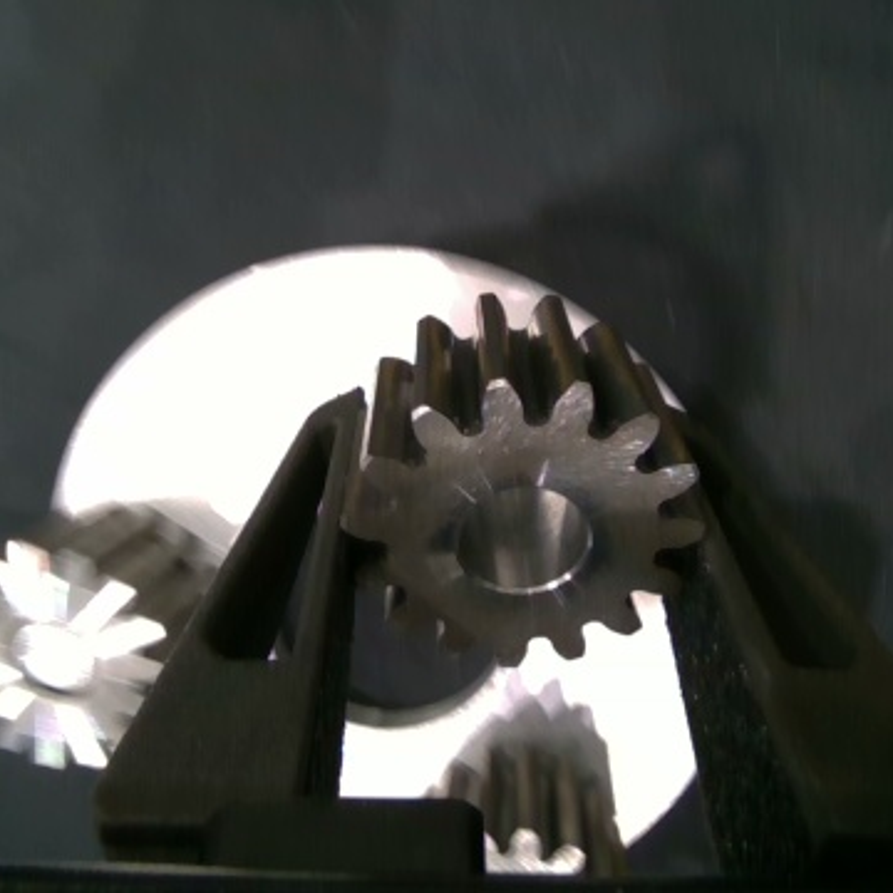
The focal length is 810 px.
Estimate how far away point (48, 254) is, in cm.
16.0
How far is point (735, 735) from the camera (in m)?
0.082
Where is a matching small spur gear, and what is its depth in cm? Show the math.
Position in the image: (519, 499)
Endpoints: (434, 319), (581, 623)
Apparent size = sqrt((581 - 434)**2 + (623 - 319)**2) = 338 px
True size ~ 4.3 cm
Distance from the camera = focal length * true size / apparent size = 810 * 4.3 / 338 = 10.3 cm
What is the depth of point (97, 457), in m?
0.161
